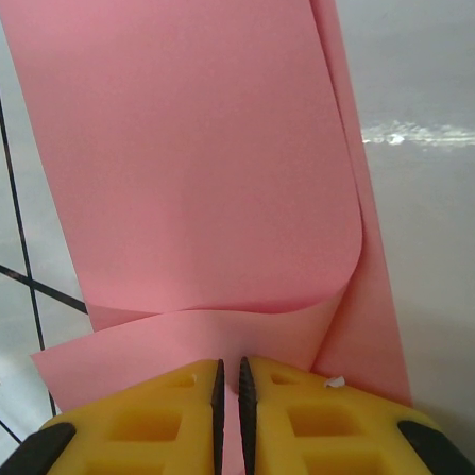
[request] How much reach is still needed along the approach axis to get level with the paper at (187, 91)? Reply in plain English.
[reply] The along-axis distance from the fingertips to the paper at (187, 91) works out to 2.5 cm.
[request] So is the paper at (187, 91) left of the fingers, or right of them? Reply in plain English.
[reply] The paper at (187, 91) lies to the gripper's left.
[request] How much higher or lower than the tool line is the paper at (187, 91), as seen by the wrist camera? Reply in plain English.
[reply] In the tool frame, the up-or-down offset from the tool line to the paper at (187, 91) is 5.8 cm up.
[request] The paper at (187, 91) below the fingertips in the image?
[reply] No.
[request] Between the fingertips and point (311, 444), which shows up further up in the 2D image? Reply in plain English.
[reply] In the 2D image, the fingertips appear further up.
